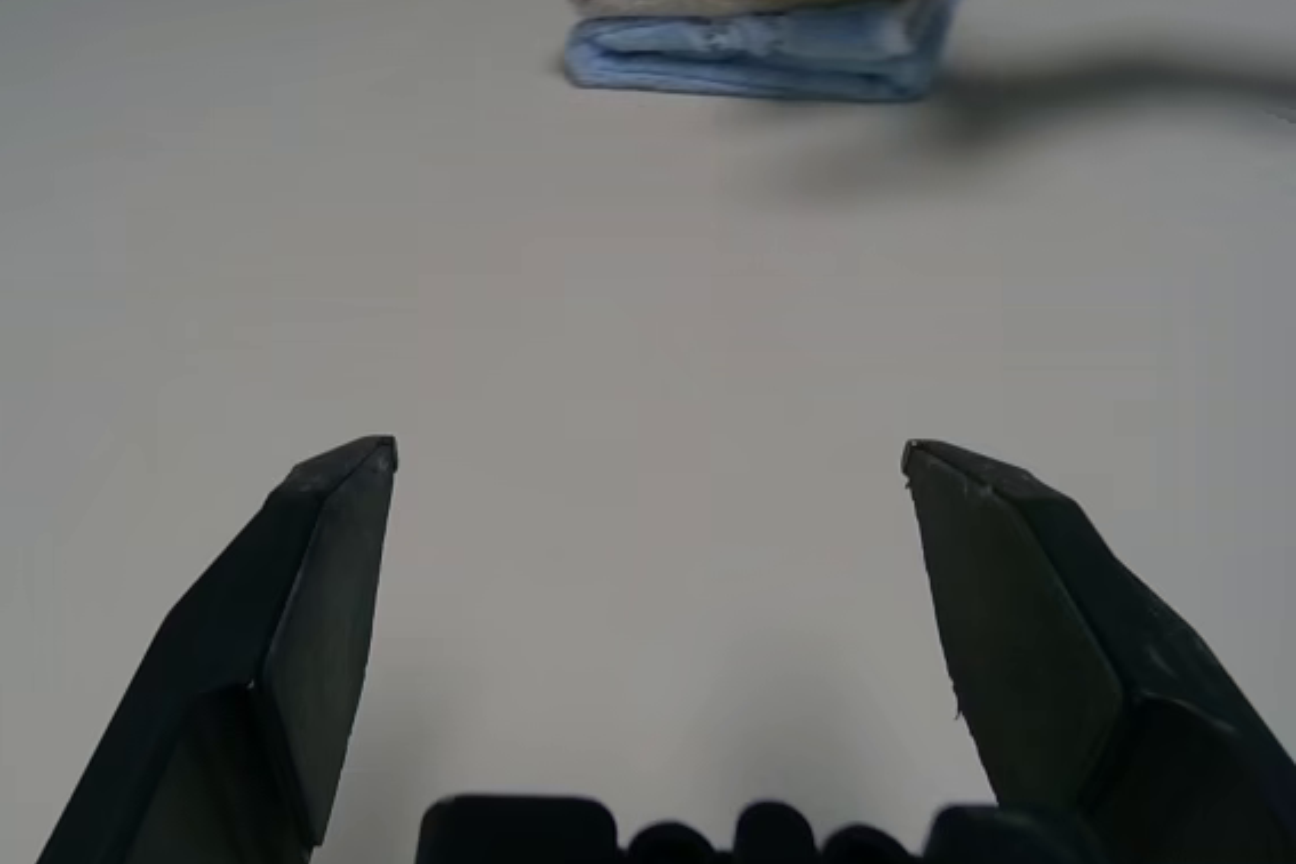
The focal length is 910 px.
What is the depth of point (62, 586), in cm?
24.1
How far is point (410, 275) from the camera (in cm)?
34.1
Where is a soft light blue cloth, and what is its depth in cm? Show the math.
Position in the image: (872, 49)
Edges: (573, 76), (942, 42)
Size in the image = √((942 - 573)² + (76 - 42)²) = 371 px
Actual size ≈ 17.6 cm
Depth = focal length · actual size / size in the image = 910 · 17.6 / 371 = 43.2 cm
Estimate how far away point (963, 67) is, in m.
0.430
